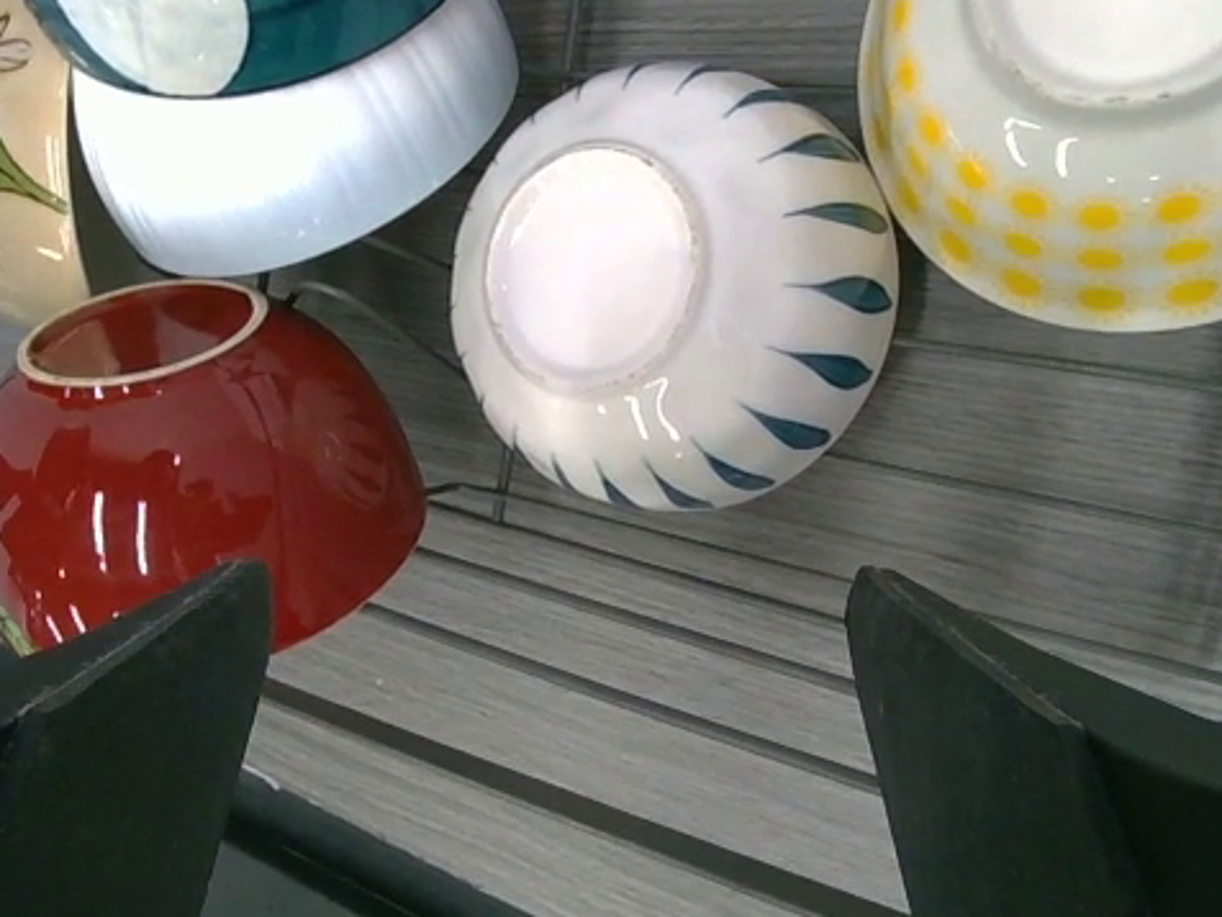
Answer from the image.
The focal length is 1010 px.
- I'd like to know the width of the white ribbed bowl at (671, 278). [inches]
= 4.0
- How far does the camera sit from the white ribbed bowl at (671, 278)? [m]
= 0.210
